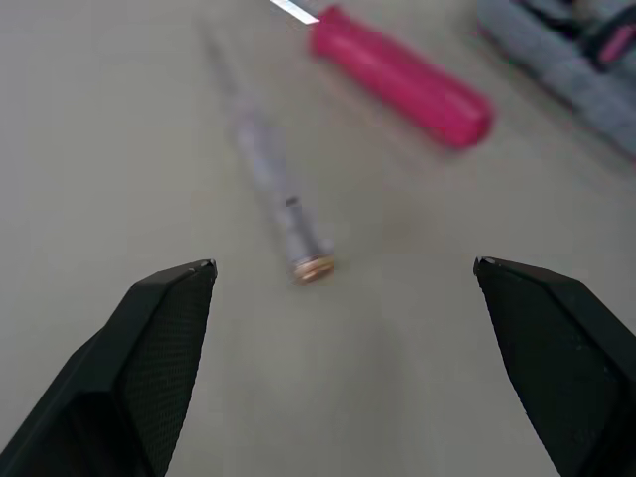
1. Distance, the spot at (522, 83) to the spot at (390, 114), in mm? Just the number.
83
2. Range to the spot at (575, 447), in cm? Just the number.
6.5
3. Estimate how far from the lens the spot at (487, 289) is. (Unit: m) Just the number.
0.096
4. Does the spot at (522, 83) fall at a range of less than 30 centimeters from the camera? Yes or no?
Yes.
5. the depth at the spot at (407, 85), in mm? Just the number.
177
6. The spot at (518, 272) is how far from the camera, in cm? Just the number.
8.2
